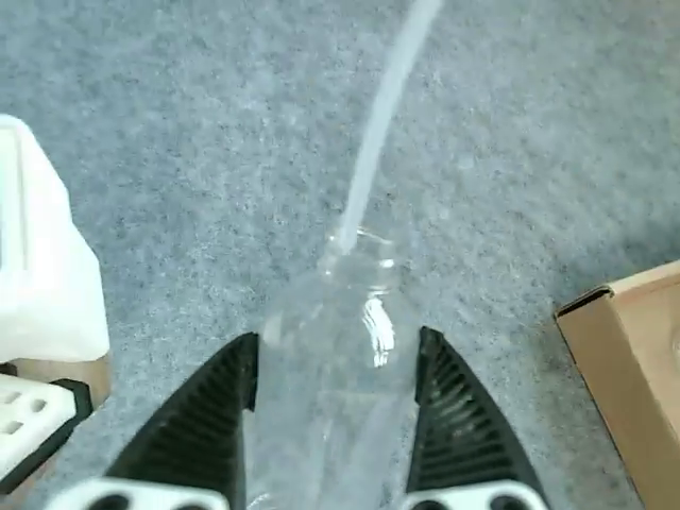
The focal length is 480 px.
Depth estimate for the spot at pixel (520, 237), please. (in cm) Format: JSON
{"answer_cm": 25.8}
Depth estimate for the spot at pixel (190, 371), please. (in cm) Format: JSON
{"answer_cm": 19.7}
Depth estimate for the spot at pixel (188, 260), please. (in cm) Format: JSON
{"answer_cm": 21.5}
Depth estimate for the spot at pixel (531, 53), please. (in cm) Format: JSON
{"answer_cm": 32.0}
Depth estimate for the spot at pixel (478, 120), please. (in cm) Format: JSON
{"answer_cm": 28.6}
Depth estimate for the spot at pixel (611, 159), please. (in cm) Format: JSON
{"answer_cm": 29.6}
